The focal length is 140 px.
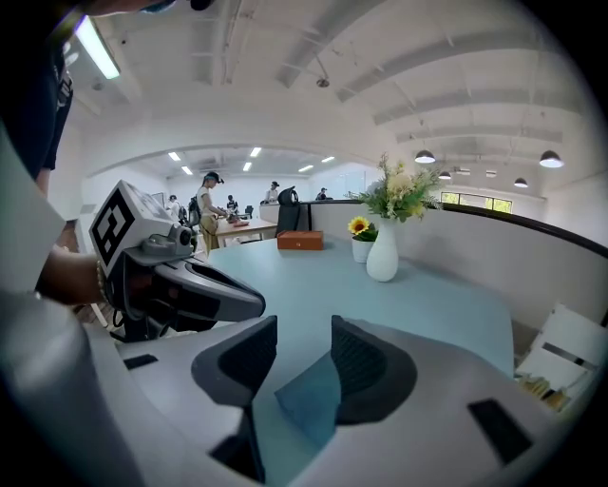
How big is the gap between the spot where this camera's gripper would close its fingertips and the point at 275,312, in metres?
0.246

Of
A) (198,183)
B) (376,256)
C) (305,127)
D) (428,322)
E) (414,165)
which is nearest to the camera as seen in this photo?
(428,322)

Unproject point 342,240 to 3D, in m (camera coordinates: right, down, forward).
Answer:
(0.256, -0.047, 0.901)

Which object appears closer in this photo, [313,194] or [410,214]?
[410,214]

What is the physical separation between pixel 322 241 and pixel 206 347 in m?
0.704

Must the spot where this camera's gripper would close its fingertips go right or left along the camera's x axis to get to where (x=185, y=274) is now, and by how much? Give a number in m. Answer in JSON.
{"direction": "left", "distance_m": 0.096}

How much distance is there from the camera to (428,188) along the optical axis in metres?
0.260

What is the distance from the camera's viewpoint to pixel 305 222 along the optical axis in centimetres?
125.7

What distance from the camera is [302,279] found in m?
0.470

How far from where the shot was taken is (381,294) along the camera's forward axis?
0.364m

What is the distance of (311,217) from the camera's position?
120.8 cm

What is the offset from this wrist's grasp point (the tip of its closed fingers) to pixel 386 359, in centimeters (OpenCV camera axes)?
(4.6, -0.1, -5.5)

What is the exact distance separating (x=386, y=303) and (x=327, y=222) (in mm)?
784

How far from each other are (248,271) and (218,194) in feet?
18.035

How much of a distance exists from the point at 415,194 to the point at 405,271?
1.027ft

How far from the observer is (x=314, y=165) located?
16.326ft

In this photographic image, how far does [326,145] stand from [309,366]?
3717mm

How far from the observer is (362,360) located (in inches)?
2.68

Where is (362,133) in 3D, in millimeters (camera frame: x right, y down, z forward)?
(1638, -3116, 3162)

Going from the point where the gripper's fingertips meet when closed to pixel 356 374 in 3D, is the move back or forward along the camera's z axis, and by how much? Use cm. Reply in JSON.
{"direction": "back", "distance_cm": 3.5}

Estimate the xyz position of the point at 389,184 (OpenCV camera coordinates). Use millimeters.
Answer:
(221, -162, 318)

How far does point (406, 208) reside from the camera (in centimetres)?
30.9

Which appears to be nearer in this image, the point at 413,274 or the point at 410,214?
the point at 410,214

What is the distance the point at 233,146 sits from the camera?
6.969 feet

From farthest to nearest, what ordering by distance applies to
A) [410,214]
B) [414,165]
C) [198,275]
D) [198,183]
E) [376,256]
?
[198,183] > [414,165] > [376,256] > [410,214] > [198,275]

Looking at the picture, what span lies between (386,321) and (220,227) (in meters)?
2.052

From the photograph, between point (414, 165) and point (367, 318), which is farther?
point (414, 165)
